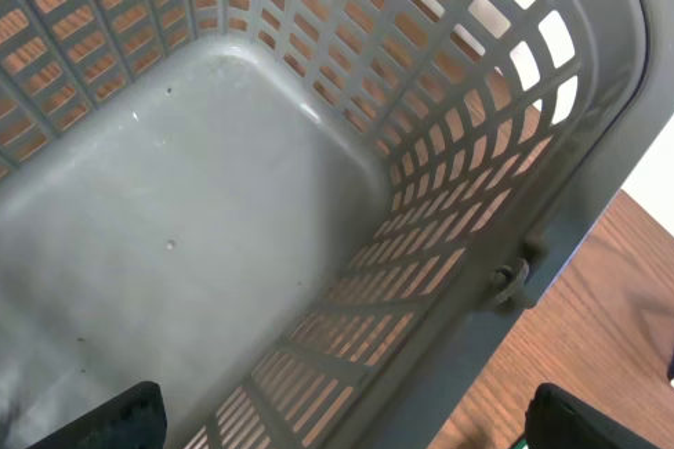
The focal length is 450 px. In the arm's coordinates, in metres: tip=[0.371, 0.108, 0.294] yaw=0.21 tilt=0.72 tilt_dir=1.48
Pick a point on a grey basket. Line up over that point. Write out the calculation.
Grey basket: at (276, 242)
Spot straight below the gripper: (253, 367)
Offset right in the picture ≈ 0.015 m
Offset up in the picture ≈ 0.102 m
Picture right, in the arm's axes = (cos(yaw), sin(yaw)) = (cos(0.21), sin(0.21)) = (0.978, 0.208)
Picture up, in the arm's axes = (-sin(yaw), cos(yaw)) = (-0.208, 0.978)
Move = offset right * picture right + offset up * picture up = 0.015 * (0.978, 0.208) + 0.102 * (-0.208, 0.978) = (-0.007, 0.103) m
New position = tip + move = (0.371, 0.108) + (-0.007, 0.103) = (0.364, 0.211) m
Distance to move = sqrt((-0.007)^2 + 0.103^2) = 0.103 m
Already lined up (within 0.02 m)? 0.103 >= 0.02, so no
